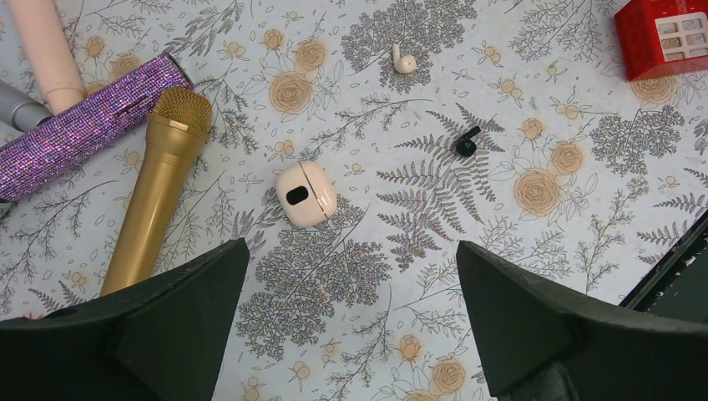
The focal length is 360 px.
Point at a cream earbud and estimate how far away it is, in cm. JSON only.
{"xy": [404, 63], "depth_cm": 31.6}
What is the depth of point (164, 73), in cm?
30.1
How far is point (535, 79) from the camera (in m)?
0.32
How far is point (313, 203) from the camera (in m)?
0.29
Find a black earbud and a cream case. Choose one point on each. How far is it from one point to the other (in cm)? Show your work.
Black earbud: pixel (465, 146), depth: about 30.9 cm
Cream case: pixel (303, 187), depth: about 29.5 cm
Gap across the image: about 14.2 cm
Depth gap = 30.9 - 29.5 = 1.4 cm
Straight-line distance = sqrt(gap across the image^2 + depth gap^2) = sqrt(14.2^2 + 1.4^2) = 14.3 cm
